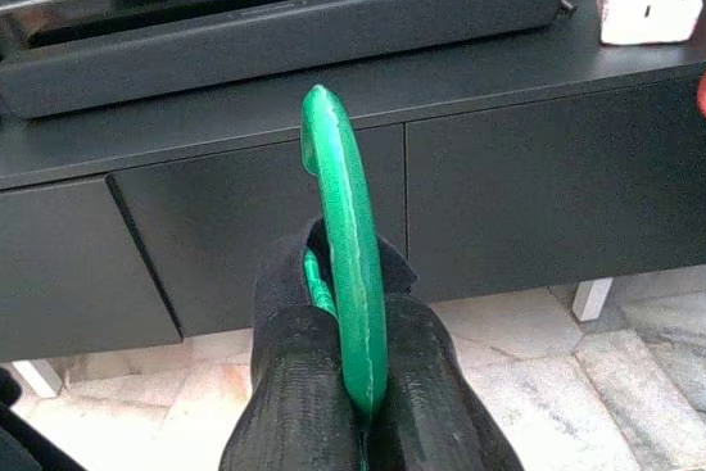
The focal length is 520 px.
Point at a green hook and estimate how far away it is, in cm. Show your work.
Pixel: (331, 158)
Edge pixels: (319, 85), (362, 413)
Apparent size = √((362 − 319)² + (413 − 85)²) = 331 px
True size ≈ 4.7 cm
Distance = focal length × true size / apparent size = 520 × 4.7 / 331 = 7.4 cm
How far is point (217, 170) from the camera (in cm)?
65.2
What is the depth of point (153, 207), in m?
0.69
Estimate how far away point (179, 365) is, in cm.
113.3
